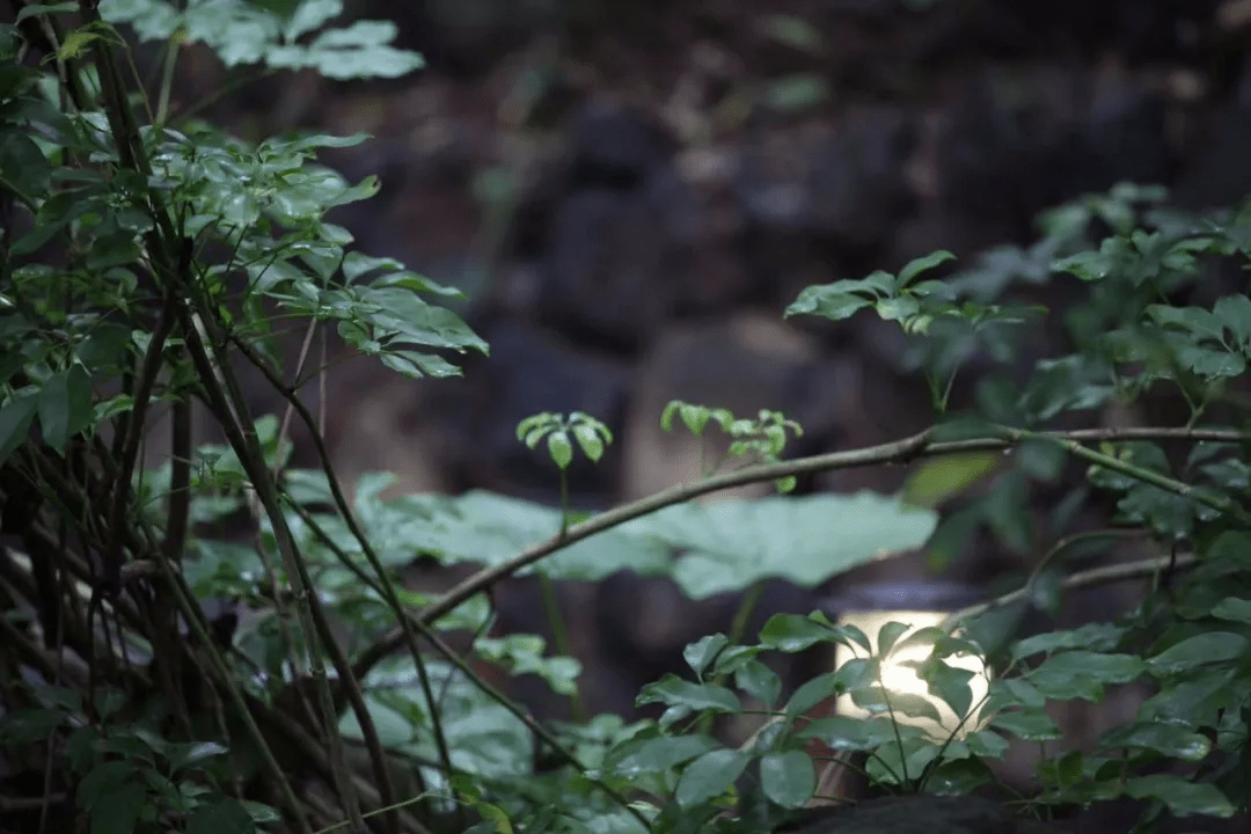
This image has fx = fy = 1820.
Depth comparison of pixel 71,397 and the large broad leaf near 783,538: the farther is the large broad leaf near 783,538.
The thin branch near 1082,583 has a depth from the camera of 165 cm.
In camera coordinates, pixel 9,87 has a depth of 127 cm.
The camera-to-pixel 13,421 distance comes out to 127 cm.
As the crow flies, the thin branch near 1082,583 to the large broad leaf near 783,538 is 89 cm.
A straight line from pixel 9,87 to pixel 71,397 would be 22 cm long.
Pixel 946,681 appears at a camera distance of 129 cm.
